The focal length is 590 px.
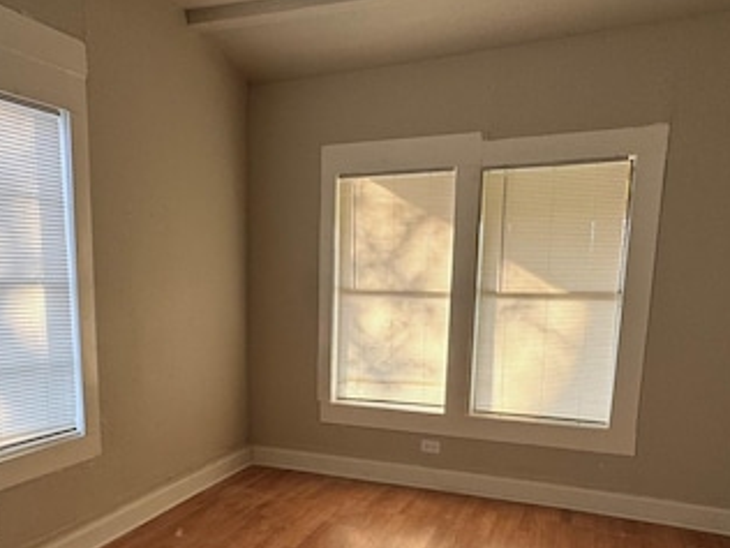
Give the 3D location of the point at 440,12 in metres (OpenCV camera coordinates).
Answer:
(0.34, -1.23, 3.21)

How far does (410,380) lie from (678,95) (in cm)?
205

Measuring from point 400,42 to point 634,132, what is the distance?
1321mm

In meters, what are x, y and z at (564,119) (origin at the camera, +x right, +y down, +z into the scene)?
(1.05, -0.78, 3.46)

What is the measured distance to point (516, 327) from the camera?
3.53m

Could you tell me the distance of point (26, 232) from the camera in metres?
2.36

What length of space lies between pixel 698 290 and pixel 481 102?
1538mm

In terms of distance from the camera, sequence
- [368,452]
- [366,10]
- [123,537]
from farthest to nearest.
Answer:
[368,452] → [366,10] → [123,537]

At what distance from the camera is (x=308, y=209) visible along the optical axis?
394 cm

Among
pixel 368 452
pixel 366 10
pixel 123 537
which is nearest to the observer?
pixel 123 537

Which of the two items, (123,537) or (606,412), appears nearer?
(123,537)

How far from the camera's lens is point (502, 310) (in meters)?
3.56

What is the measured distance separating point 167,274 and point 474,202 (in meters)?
1.79

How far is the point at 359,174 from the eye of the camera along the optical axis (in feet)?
12.6

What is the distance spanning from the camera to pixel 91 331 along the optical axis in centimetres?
261

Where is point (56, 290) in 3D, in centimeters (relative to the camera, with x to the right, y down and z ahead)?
(-135, 8, 247)

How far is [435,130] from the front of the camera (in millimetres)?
3688

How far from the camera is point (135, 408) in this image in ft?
9.46

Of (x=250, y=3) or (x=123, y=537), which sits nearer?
(x=123, y=537)

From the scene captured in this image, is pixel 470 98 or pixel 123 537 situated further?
pixel 470 98

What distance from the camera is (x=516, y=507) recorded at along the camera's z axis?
3.34 metres

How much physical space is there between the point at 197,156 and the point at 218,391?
56.3 inches

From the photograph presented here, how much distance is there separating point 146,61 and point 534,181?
2.15m
